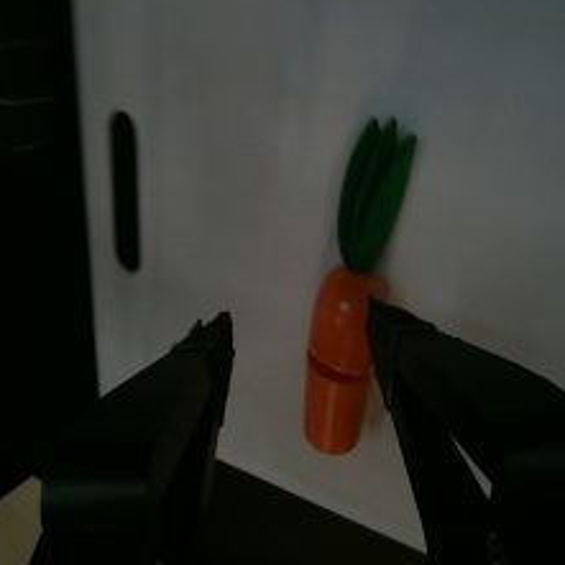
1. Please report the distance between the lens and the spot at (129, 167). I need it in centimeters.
Roughly 22.8 cm
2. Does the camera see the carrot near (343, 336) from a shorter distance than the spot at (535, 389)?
No
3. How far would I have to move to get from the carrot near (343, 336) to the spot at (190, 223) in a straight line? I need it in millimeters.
Roughly 97 mm
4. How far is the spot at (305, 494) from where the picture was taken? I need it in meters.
Roughly 0.273 m
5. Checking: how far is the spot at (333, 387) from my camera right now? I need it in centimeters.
Roughly 20.2 cm
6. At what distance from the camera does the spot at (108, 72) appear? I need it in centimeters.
Roughly 20.7 cm
